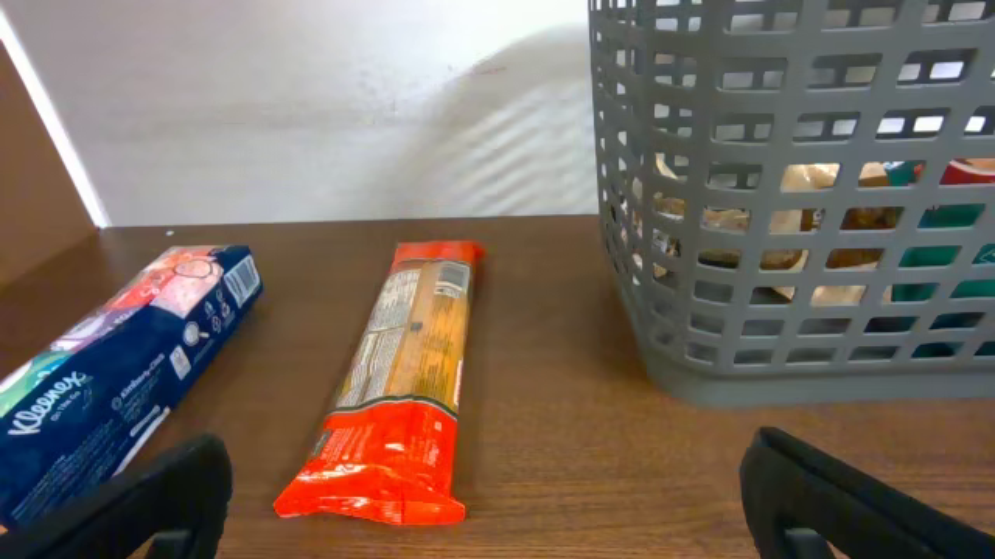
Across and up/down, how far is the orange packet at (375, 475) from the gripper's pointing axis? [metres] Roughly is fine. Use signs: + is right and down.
-0.06, 0.13
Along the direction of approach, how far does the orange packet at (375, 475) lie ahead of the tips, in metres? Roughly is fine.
0.12
